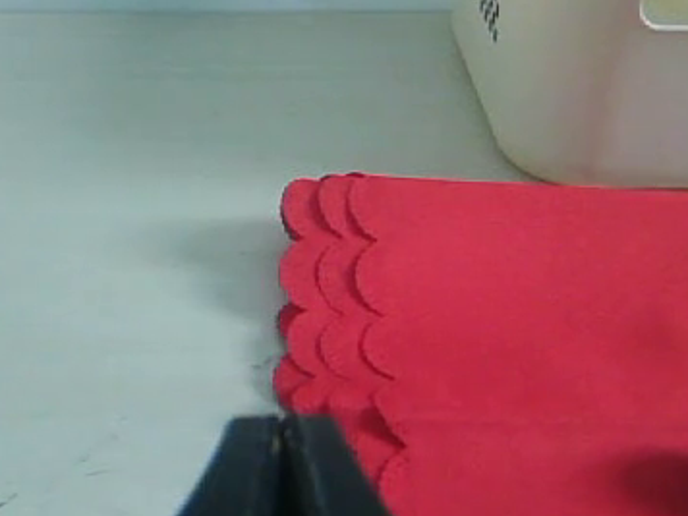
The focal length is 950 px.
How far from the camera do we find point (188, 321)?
0.40 metres

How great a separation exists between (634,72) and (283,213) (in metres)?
0.17

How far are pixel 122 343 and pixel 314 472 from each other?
0.991ft

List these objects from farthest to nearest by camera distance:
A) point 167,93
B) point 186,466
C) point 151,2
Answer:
point 151,2 > point 167,93 > point 186,466

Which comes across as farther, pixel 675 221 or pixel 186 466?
pixel 675 221

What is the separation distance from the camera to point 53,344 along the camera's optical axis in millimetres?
385

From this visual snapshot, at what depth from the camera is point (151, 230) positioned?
45.1 centimetres

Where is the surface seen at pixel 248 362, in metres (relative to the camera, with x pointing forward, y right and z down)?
(0.382, -0.039, 0.042)

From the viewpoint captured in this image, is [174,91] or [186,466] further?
[174,91]

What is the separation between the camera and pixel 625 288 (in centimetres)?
41.6

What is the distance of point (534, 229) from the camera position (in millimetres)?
437

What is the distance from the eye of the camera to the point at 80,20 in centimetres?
64.5

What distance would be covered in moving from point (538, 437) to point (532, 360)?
0.04 meters

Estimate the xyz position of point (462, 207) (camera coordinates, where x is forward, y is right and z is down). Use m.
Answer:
(0.437, 0.054, -0.023)

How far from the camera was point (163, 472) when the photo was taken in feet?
1.10

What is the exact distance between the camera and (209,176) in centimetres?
49.0

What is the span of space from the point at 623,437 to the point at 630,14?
0.18m

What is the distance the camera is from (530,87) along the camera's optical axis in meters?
0.47

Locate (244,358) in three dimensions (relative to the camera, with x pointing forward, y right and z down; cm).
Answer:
(38.3, -4.0, 4.1)

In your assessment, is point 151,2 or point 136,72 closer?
point 136,72

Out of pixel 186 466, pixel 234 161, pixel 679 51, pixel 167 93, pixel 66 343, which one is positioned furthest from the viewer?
pixel 167 93

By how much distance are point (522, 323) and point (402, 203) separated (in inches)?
3.02

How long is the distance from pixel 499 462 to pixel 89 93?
1.137ft
